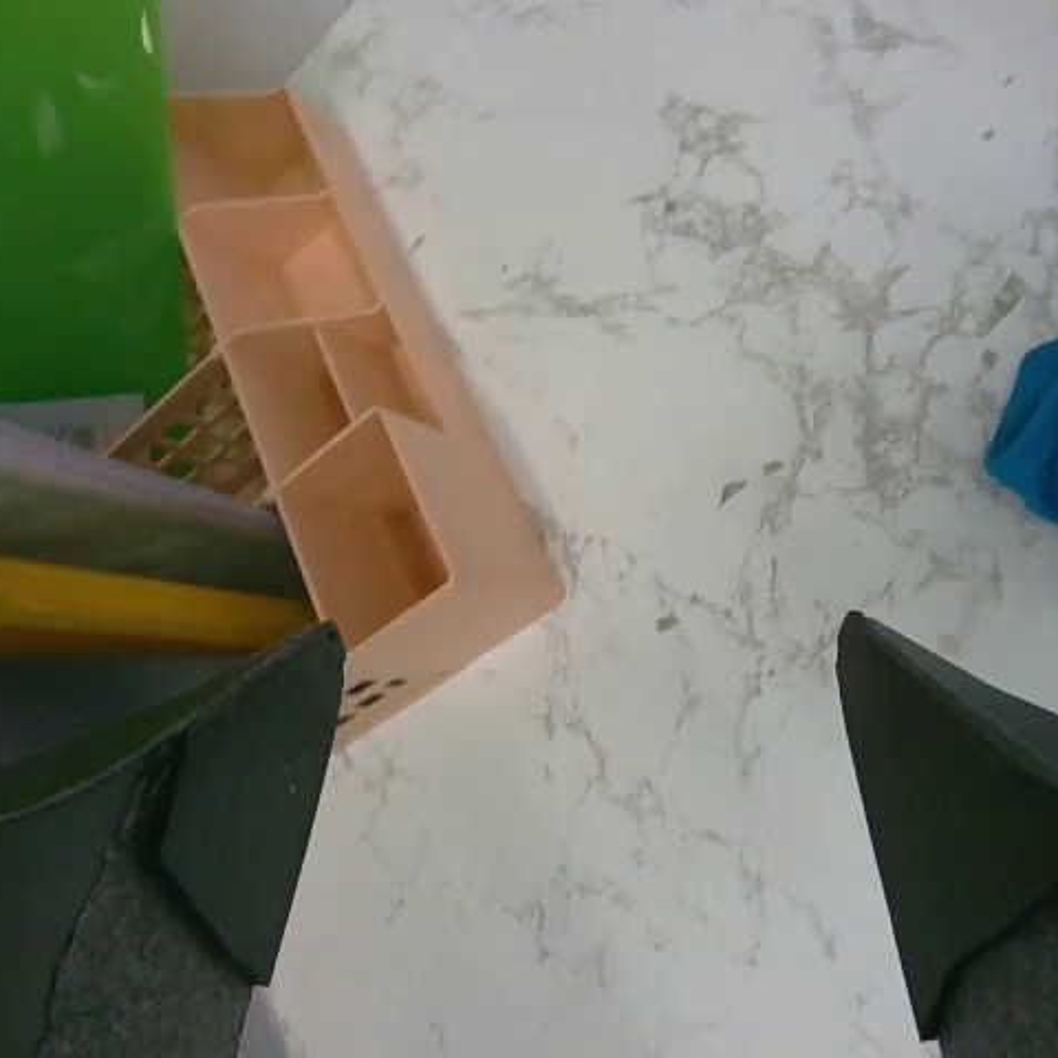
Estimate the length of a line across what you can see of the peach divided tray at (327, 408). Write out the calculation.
Real span ≈ 28.6 cm
Edges: (177, 187), (423, 693)
Span in the image = √((423 − 177)² + (693 − 187)²) = 563 px
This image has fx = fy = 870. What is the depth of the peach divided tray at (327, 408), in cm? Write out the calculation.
Depth = focal length × real span ÷ span in the image = 870 × 28.6 ÷ 563 = 44.2 cm
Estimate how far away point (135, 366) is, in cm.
44.1
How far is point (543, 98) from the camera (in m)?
0.44
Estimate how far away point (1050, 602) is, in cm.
30.8
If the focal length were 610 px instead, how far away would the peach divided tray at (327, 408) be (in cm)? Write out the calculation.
Depth = focal length × real span ÷ span in the image = 610 × 28.6 ÷ 563 = 31.0 cm
